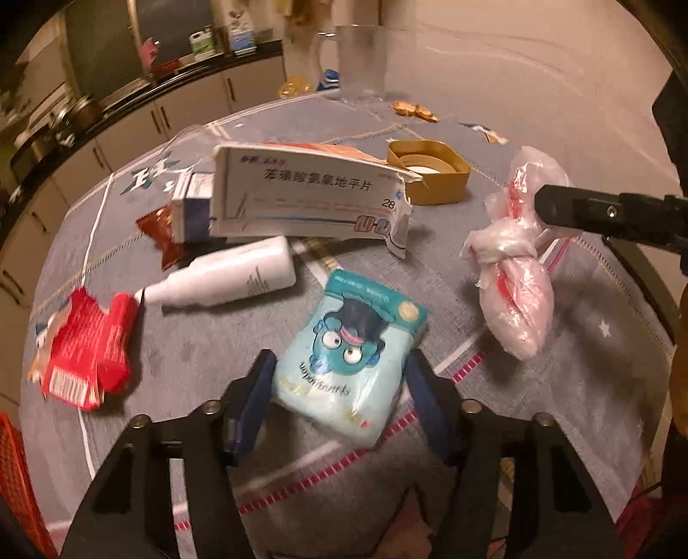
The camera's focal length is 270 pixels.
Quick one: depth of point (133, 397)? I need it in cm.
Point (133, 397) sits about 11.2 cm away.
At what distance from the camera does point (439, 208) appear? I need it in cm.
Its depth is about 19.7 cm.
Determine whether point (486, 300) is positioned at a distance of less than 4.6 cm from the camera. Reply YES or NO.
NO
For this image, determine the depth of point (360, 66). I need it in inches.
Estimated at 12.7 in.
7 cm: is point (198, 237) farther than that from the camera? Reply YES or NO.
YES
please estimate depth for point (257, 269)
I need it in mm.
That's 133 mm.
